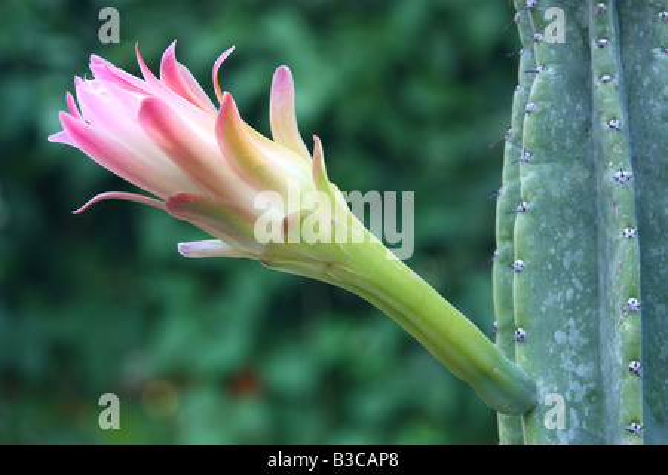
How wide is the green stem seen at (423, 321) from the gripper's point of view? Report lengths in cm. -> 1.3 centimetres.
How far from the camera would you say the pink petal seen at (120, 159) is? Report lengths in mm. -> 332 millimetres.
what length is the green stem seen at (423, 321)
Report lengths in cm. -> 7.1 centimetres.
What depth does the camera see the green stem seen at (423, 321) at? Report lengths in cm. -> 34.8 centimetres.
